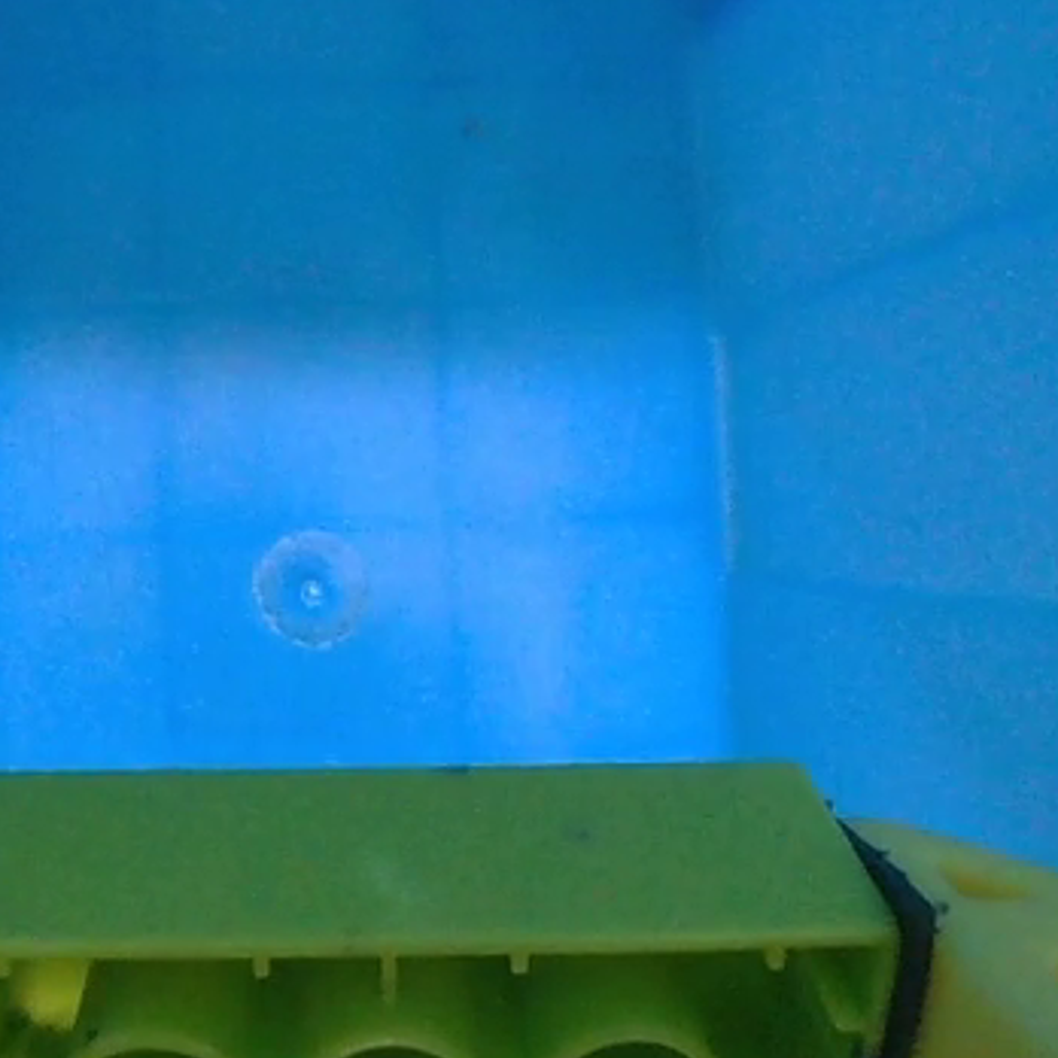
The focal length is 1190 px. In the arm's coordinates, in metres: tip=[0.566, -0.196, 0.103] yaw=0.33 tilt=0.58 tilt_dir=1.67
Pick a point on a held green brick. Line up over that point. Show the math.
Held green brick: pixel (375, 931)
Spot straight below the gripper: (389, 880)
Offset right in the picture ≈ -0.004 m
Offset up in the picture ≈ 0.004 m
Picture right, in the arm's axes = (cos(yaw), sin(yaw)) = (cos(0.33), sin(0.33)) = (0.946, 0.324)
Picture up, in the arm's axes = (-sin(yaw), cos(yaw)) = (-0.324, 0.946)
Move = offset right × picture right + offset up × picture up = -0.004 × (0.946, 0.324) + 0.004 × (-0.324, 0.946) = (-0.005, 0.002) m
Goal = tip + move = (0.566, -0.196) + (-0.005, 0.002) = (0.561, -0.194) m
Length of the move = √((-0.005)² + 0.002²) = 0.005 m
Lined up already (within 0.02 m)? 0.005 < 0.02, so yes
